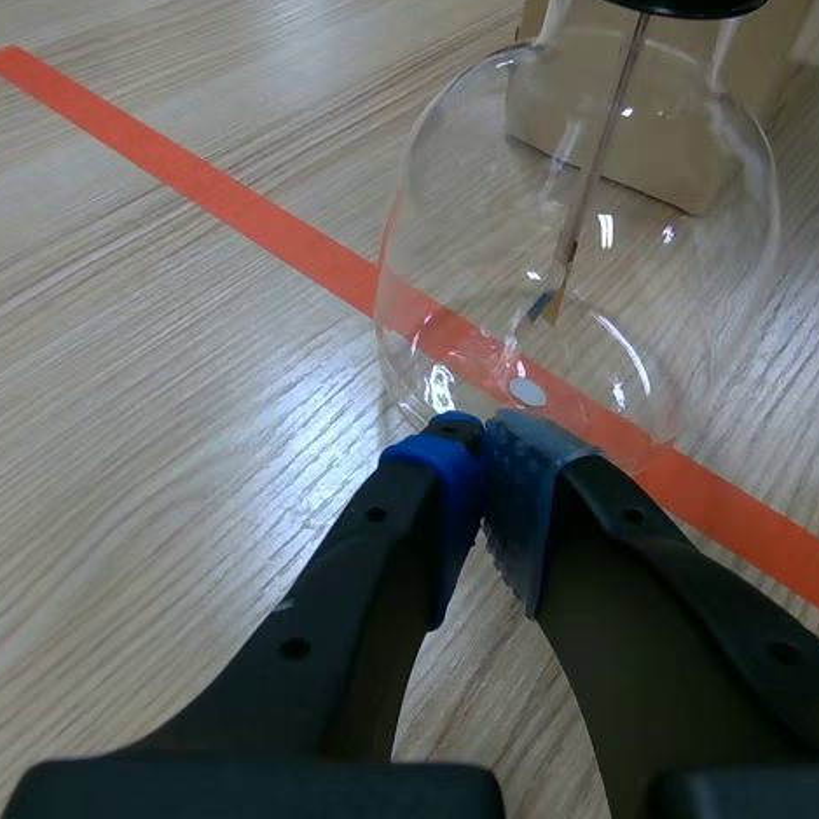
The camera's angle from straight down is 37°.
